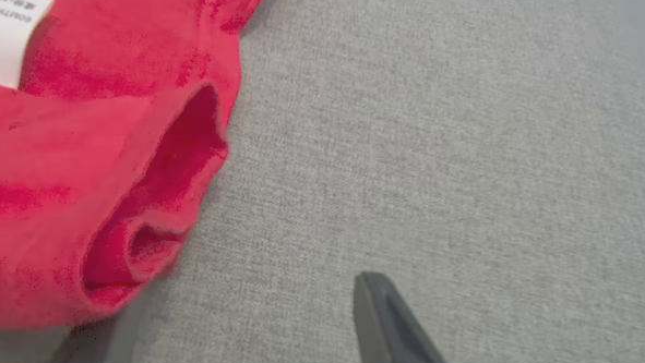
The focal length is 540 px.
Assess if the spot at pixel column 433, row 269 is at a larger distance from the camera than the spot at pixel column 643, row 160. Return a boolean.
False
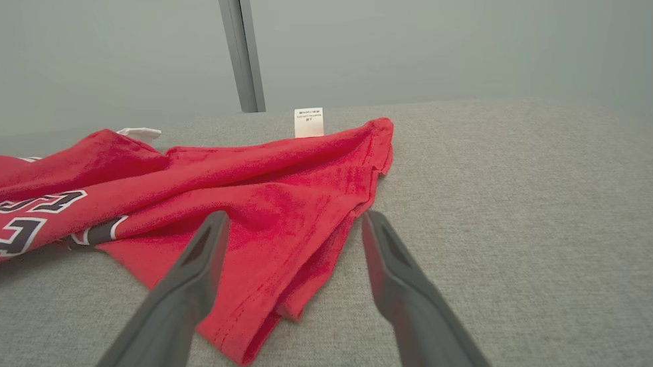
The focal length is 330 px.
Assess if the spot at pixel column 29, row 91 is at a larger distance from the camera than the spot at pixel column 298, row 237. Return a boolean.
True
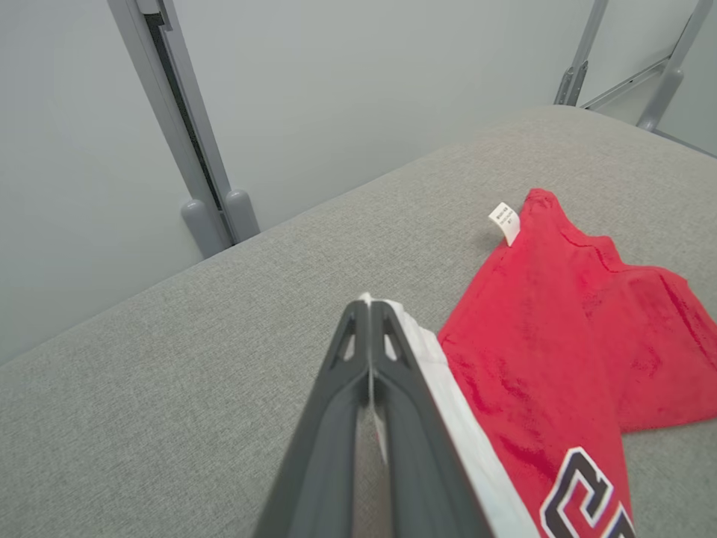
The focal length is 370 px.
Assess if the spot at pixel column 526, row 257 is at a larger distance from the camera than the spot at pixel column 207, row 436. Return a boolean.
True
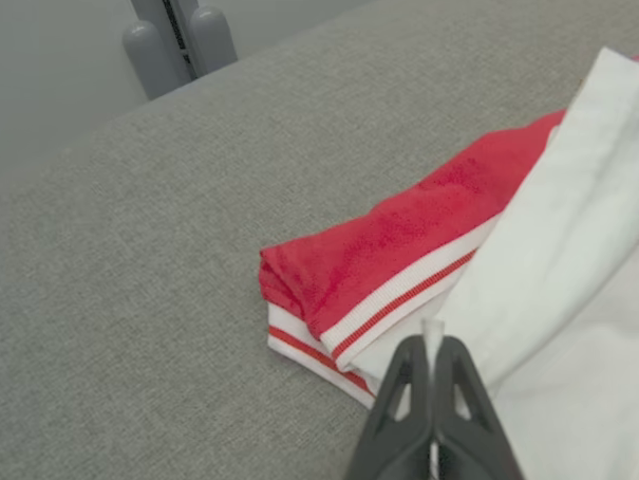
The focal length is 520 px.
Assess if the spot at pixel column 64, row 26 is at a larger distance from the camera than the spot at pixel column 618, row 297. Return a boolean.
True
